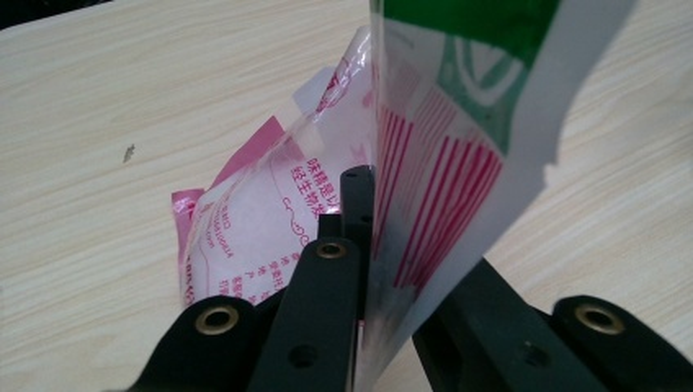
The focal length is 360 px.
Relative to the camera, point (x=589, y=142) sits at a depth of two hundred thirty-three millimetres.
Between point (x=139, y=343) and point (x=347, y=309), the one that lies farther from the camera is point (x=139, y=343).
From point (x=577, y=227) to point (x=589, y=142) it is sixty-eight millimetres.
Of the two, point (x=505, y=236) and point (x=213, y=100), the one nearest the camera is point (x=505, y=236).
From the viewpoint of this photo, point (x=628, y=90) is two hundred fifty-seven millimetres away.
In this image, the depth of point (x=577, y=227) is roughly two hundred one millimetres.
